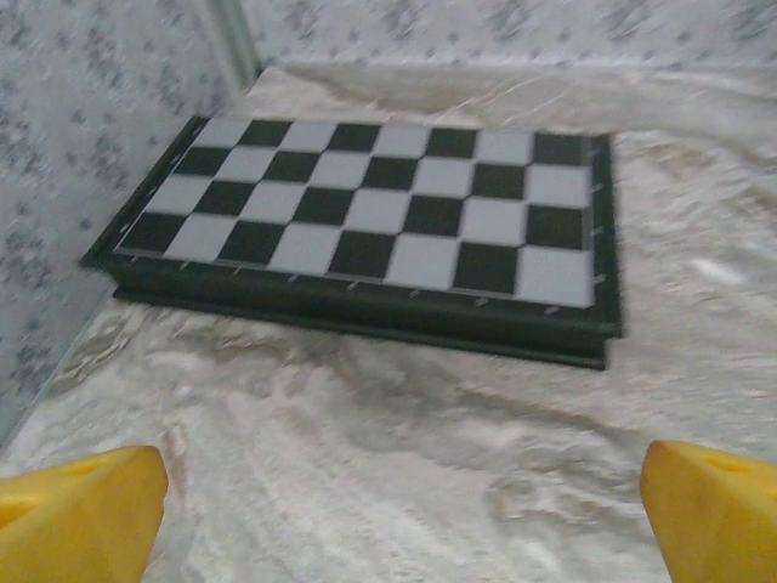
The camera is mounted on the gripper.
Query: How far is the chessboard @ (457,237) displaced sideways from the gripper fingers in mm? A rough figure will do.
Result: right by 37
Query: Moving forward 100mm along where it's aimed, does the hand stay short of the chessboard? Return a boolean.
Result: true
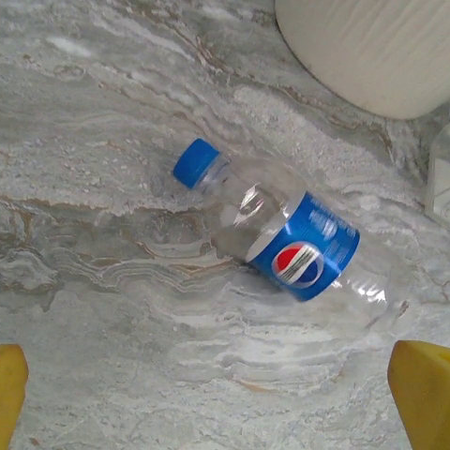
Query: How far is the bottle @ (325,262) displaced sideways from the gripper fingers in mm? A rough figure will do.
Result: right by 67
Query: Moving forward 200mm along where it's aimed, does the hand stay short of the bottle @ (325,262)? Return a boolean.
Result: false
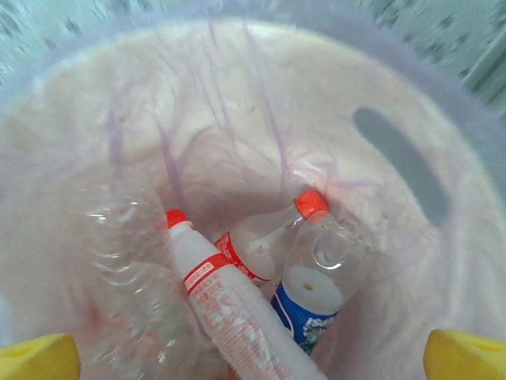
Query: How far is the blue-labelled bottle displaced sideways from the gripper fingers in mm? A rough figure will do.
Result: right by 55
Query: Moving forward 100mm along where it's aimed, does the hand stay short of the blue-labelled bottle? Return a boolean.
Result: true
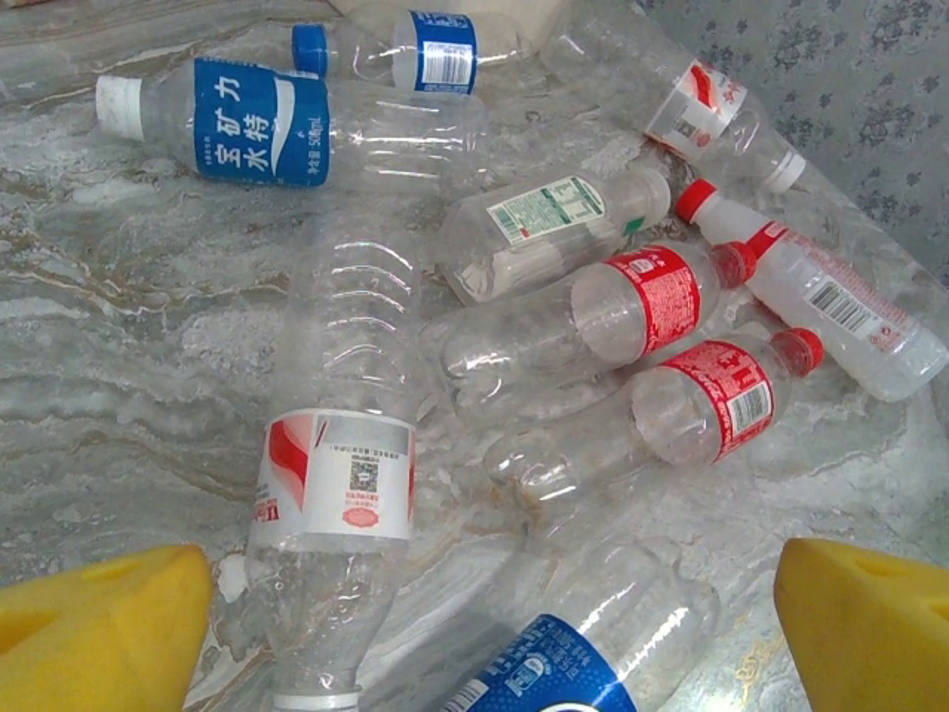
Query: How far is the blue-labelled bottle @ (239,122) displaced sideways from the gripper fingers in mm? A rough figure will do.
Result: left by 129
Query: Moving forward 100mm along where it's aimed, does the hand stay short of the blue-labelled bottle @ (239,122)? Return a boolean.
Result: true
